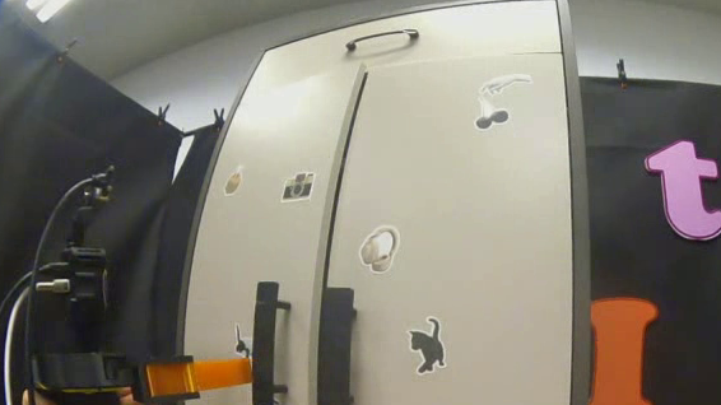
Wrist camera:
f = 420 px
What is the distance between pixel 307,265 and the pale cabinet located at 442,321, measured point to point? Use centimetres.
Approximately 18.5 cm
From the camera, how far is the pale cabinet located at 442,321? Use centimetres.
Approximately 38.9 cm
What's the distance to pixel 460,22 from the camera position? Use centimetres.
Approximately 59.0 cm
Quick one: pixel 243,51 nearer the lens than pixel 629,247? Yes or no?
No
